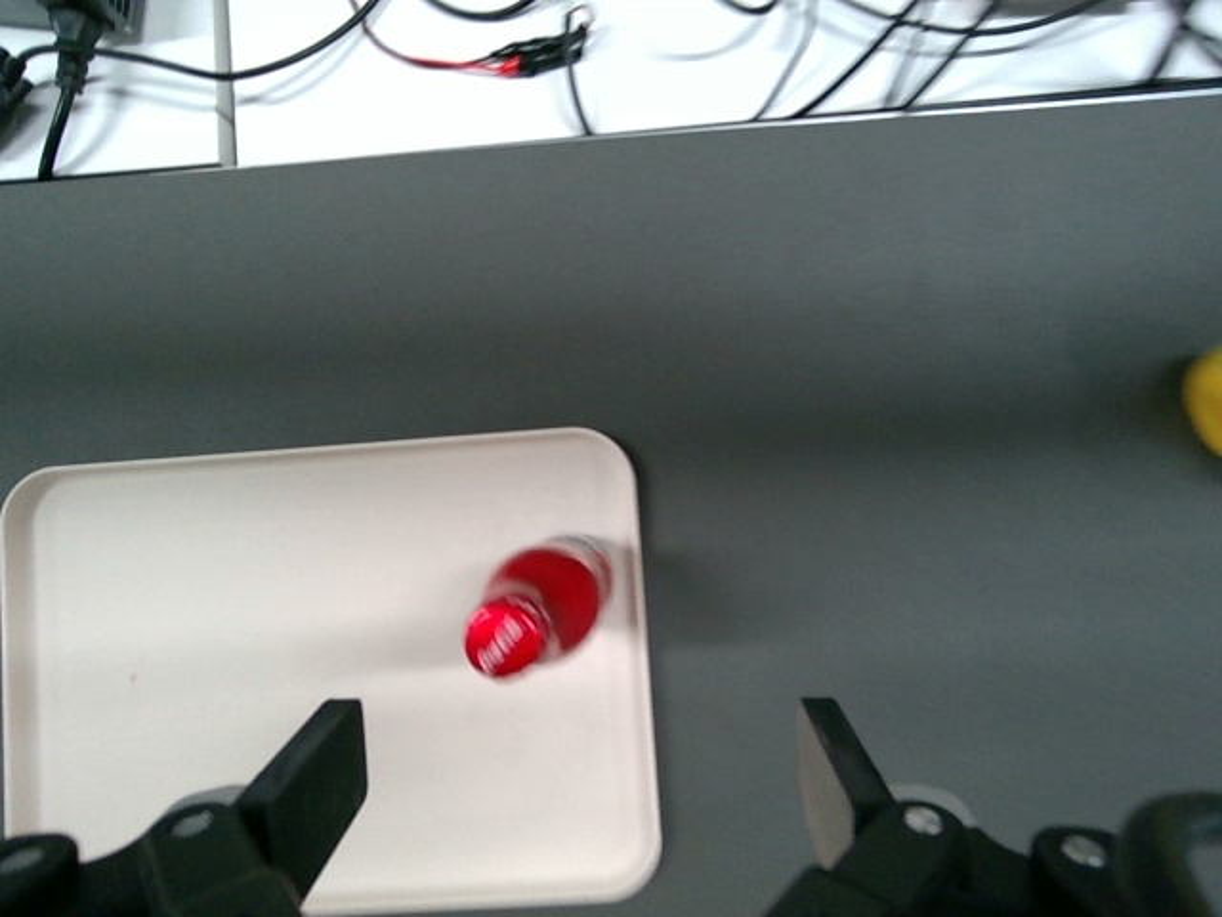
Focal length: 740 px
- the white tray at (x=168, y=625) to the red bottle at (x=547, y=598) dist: 29 centimeters
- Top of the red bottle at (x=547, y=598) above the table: 18 centimeters
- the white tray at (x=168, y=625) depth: 43 centimeters
